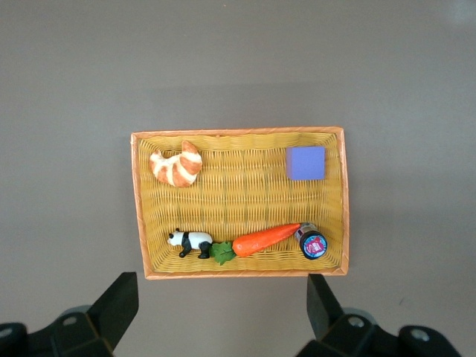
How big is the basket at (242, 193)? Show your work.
Physical span ≈ 39.6 cm
Edge pixels: (136, 205), (347, 200)
Span in the image = √((347 − 136)² + (205 − 200)²) = 211 px
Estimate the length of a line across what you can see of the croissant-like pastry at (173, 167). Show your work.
Physical span ≈ 9.7 cm
Edge pixels: (154, 175), (201, 158)
Span in the image = √((201 − 154)² + (175 − 158)²) = 50 px
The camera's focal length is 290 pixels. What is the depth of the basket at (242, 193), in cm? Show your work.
Distance from the camera = focal length × physical span / span in the image = 290 × 39.6 / 211 = 54.4 cm
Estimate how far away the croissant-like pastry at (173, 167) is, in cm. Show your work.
Distance from the camera = focal length × physical span / span in the image = 290 × 9.7 / 50 = 56.3 cm
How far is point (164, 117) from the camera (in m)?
0.591
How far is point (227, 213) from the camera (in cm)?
60.2
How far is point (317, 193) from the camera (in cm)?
59.2
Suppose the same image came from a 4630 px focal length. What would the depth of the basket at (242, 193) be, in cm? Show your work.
Distance from the camera = focal length × physical span / span in the image = 4630 × 39.6 / 211 = 868.9 cm
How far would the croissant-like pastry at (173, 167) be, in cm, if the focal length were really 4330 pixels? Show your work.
Distance from the camera = focal length × physical span / span in the image = 4330 × 9.7 / 50 = 840.0 cm
